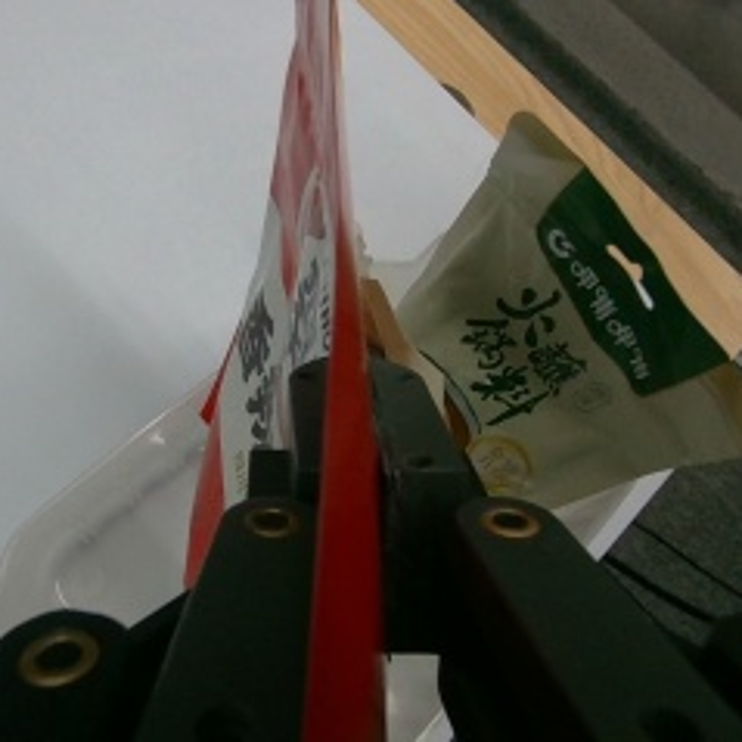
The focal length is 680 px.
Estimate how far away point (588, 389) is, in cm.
25.3
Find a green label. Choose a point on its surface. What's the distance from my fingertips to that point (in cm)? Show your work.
Where the fingertips would meet: at (343, 408), depth ≈ 11.2 cm
Green label: at (647, 330), depth ≈ 21.8 cm
Ahead = object depth - fingertip depth = 21.8 - 11.2 = 10.6 cm
Right of the fingertips ≈ 10.7 cm
Down from the fingertips ≈ -1.9 cm
Distance = √(ahead² + right² + down²) = √(10.6² + 10.7² + (-1.9)²) = 15.2 cm
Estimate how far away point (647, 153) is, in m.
1.305
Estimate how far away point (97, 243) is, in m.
0.350
